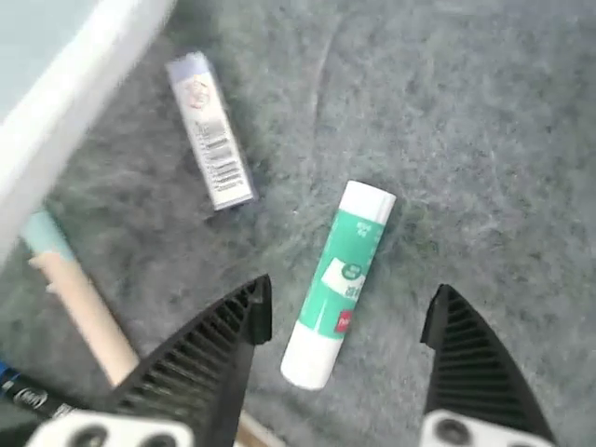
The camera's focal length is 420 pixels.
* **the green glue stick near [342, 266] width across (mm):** 20
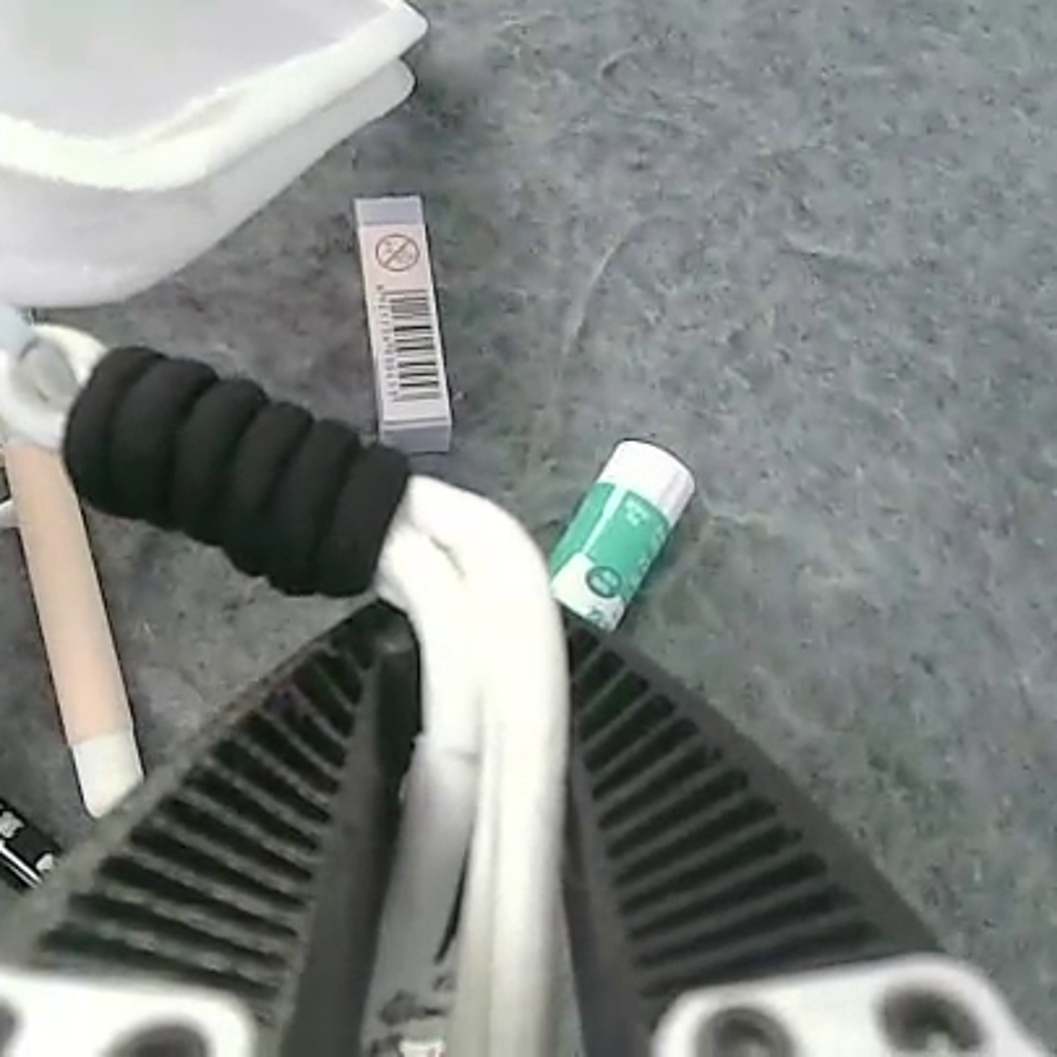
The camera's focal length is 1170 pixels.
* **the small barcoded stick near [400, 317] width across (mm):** 17
